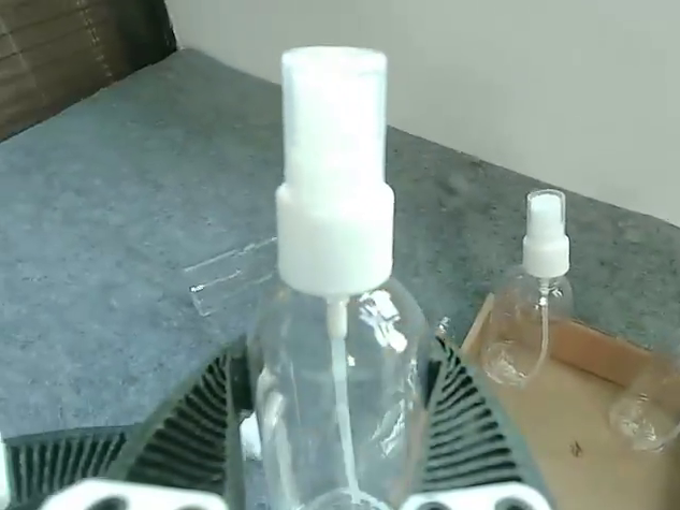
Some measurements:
The range from the camera to point 86,157 is 53.4 cm.
The vector from point 154,237 to point 186,96 has a length of 23.8 cm.
The distance from the camera to point 537,203 is 23.9 cm.
The depth of point 154,237 is 44.4 cm.
Along the camera's viewing axis, point 173,337 is 37.2 cm out.
